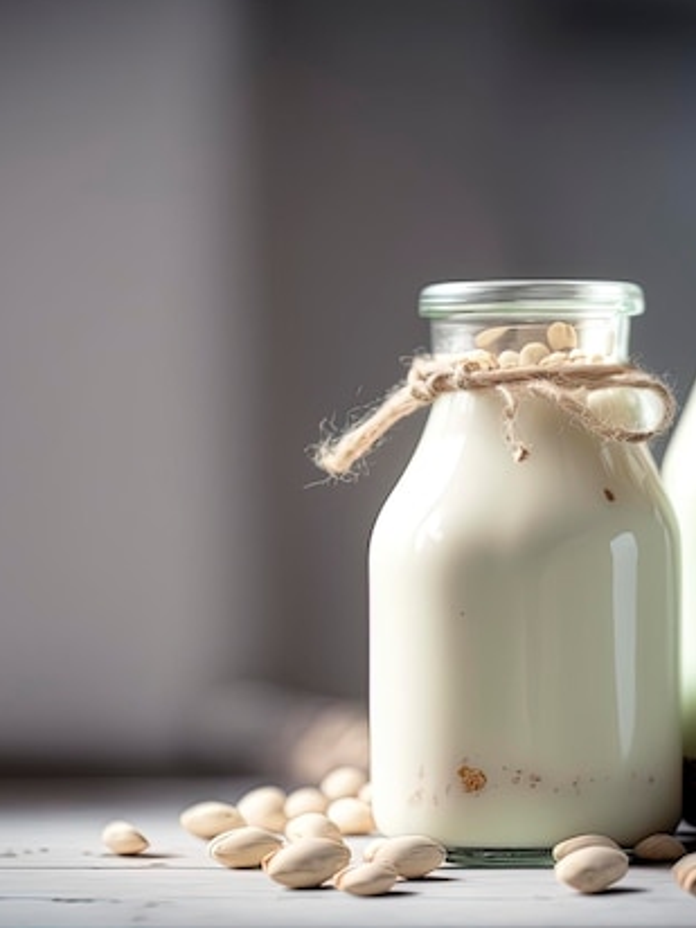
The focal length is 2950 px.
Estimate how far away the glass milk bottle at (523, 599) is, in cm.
69.1
